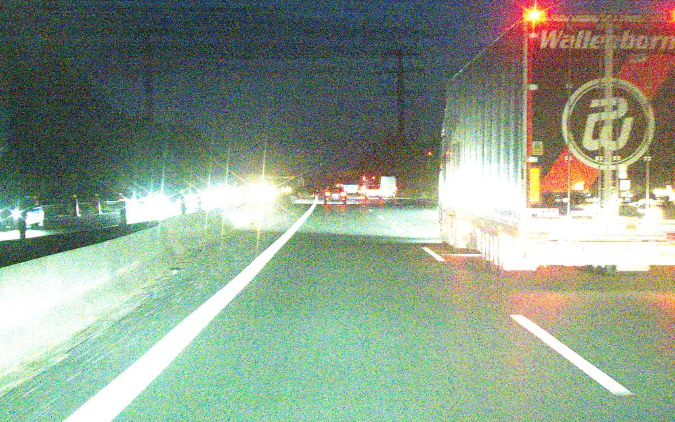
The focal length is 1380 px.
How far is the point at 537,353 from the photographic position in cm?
1296

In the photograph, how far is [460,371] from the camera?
11.6 m

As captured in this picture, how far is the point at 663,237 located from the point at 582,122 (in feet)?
6.34

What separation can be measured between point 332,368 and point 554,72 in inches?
340

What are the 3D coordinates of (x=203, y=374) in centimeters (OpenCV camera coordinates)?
(-110, 133, 1137)

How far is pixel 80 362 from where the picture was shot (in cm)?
1227

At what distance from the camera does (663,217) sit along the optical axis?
62.8ft

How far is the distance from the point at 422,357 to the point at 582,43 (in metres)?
7.79

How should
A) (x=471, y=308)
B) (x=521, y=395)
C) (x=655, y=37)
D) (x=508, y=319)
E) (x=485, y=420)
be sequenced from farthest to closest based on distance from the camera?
(x=655, y=37) > (x=471, y=308) > (x=508, y=319) > (x=521, y=395) > (x=485, y=420)

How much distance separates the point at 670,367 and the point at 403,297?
25.4 feet

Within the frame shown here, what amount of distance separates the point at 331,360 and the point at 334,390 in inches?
73.6

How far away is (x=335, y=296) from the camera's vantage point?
19528 mm

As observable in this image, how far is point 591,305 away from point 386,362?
22.2ft

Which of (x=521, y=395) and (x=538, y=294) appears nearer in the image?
(x=521, y=395)

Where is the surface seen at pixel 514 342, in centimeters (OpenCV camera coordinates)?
(176, 130, 1374)

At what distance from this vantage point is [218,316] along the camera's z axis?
53.6ft

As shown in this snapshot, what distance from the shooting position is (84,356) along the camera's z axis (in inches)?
495

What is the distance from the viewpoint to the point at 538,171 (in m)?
19.4

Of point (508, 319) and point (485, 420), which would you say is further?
point (508, 319)

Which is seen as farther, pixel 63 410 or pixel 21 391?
pixel 21 391

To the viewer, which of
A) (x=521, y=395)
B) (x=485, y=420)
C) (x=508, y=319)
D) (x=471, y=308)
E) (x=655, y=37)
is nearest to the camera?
(x=485, y=420)

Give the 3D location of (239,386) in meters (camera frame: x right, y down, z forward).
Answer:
(-0.75, 1.33, 10.56)

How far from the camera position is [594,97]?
18.9 meters
